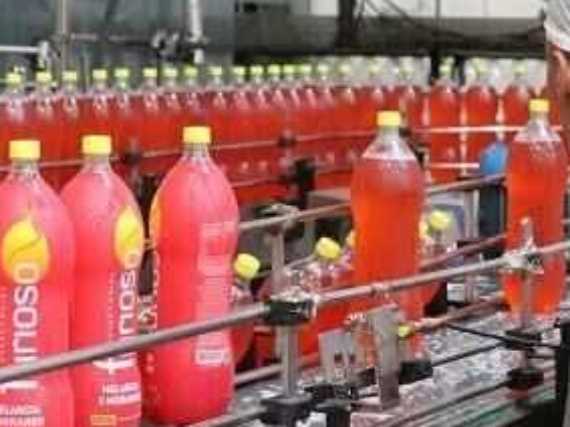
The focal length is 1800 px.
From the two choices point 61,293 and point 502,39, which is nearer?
point 61,293

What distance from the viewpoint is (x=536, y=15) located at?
24.2 ft

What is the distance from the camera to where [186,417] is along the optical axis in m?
1.93

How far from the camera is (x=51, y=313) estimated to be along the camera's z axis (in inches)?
67.0

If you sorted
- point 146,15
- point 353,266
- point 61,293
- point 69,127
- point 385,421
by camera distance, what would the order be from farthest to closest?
point 146,15, point 69,127, point 353,266, point 385,421, point 61,293

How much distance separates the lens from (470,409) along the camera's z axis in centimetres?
233

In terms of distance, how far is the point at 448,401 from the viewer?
220 cm

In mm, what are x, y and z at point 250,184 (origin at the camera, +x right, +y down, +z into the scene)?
(-91, -77, 4749)

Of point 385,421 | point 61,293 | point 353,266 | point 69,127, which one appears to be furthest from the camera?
point 69,127

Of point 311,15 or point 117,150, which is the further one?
point 311,15

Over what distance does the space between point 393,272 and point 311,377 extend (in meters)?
0.23

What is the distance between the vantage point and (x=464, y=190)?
315cm

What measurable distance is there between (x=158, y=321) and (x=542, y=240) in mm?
1244

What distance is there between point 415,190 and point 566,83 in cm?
83

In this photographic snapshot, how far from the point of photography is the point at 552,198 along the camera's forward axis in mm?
2994

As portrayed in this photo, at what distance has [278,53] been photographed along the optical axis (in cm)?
697

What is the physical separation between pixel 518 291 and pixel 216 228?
0.83 m

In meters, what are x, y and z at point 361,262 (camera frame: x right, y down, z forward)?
(0.11, 0.07, 2.48)

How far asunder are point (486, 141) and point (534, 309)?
119 inches

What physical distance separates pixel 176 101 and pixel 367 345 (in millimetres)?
2804

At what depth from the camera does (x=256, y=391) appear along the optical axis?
7.23 ft

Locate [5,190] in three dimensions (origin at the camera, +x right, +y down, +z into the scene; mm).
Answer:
(-267, -22, 1705)

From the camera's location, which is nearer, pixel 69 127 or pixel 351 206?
pixel 351 206
